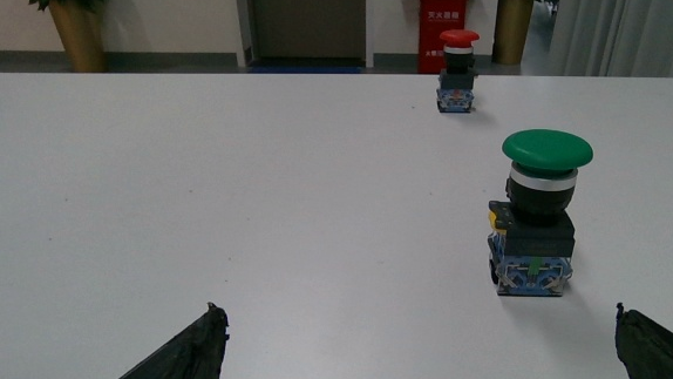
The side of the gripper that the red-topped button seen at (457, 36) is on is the right.
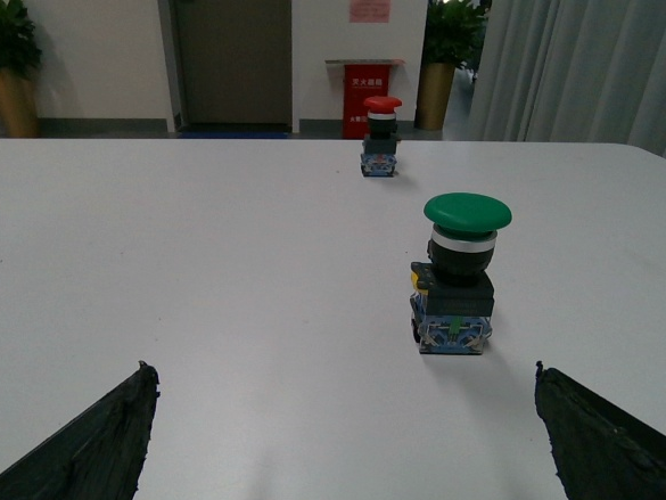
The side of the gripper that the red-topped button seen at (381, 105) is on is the right.
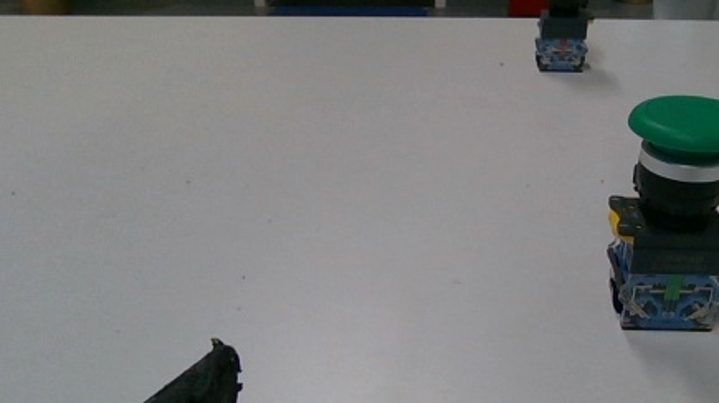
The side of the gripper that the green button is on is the right.
